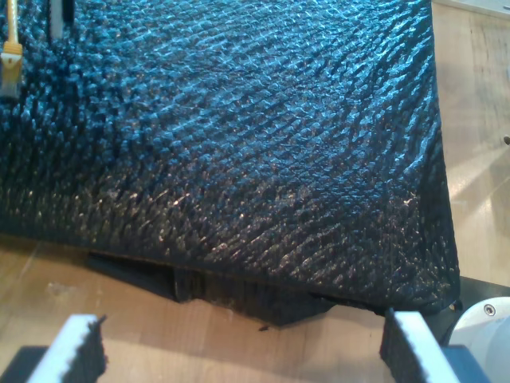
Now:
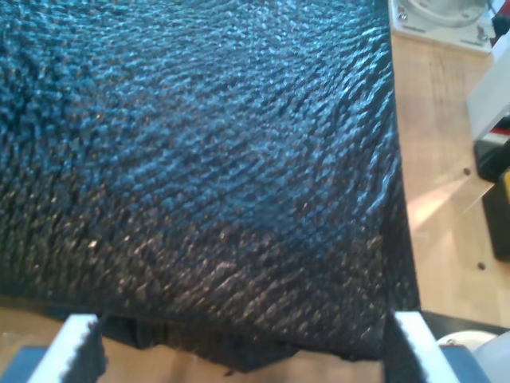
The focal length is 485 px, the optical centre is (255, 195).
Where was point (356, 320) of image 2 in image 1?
[392, 275]
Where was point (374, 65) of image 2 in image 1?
[414, 28]
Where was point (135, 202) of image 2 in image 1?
[174, 157]
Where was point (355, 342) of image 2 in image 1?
[391, 296]
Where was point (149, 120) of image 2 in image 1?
[186, 80]
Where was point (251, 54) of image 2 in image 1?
[287, 17]
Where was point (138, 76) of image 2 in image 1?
[175, 37]
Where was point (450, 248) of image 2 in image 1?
[488, 216]
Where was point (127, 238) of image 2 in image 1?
[166, 190]
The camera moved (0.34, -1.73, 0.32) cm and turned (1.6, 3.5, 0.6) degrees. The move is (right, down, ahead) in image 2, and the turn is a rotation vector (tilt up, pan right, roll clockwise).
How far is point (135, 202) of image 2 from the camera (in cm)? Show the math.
In image 1: (174, 157)
Lens distortion: small
With the camera's turn undone = (174, 157) rotated by (-1.6, -3.5, -0.6) degrees = (143, 171)
Disparity in y = 171 - 202 = -31 px
Pixels from centre = 171 - 195 = -24 px
Depth = (focal length · move down - pixels from centre · move ahead) / disparity = (485 · (-1.73) - (-24) · 0.32) / (-31) = (-839.05 - (-7.68)) / (-31) = -831.37 / (-31) = 26.8 cm
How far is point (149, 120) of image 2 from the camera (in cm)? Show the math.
In image 1: (186, 80)
Lens distortion: small
With the camera's turn undone = (186, 80) rotated by (-1.6, -3.5, -0.6) degrees = (155, 94)
Disparity in y = 94 - 120 = -26 px
Pixels from centre = 94 - 195 = -101 px
Depth = (focal length · move down - pixels from centre · move ahead) / disparity = (485 · (-1.73) - (-101) · 0.32) / (-26) = (-839.05 - (-32.32)) / (-26) = -806.73 / (-26) = 31.0 cm
